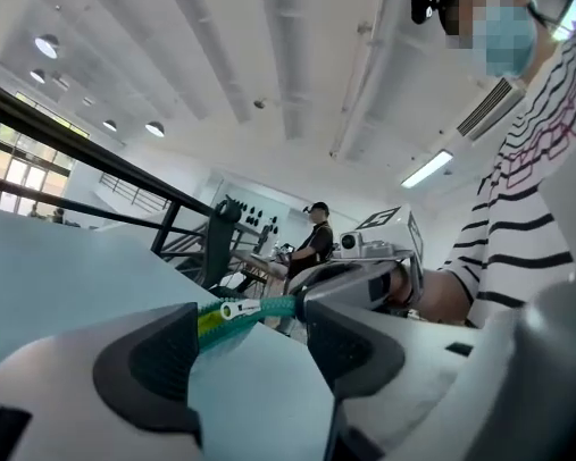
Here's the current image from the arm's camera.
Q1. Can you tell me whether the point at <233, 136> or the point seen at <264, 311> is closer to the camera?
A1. The point seen at <264, 311>.

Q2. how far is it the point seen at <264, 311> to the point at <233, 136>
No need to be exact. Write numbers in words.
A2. Eighteen feet.

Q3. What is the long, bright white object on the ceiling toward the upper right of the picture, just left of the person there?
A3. It is a long ceiling light.

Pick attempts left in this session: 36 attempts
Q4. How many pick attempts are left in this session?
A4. 36 attempts

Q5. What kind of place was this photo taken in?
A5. It was taken indoors, in a large room with a high white ceiling and ceiling lights.

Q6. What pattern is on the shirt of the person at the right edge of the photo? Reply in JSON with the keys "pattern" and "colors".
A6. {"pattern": "stripes", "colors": ["black", "white"]}

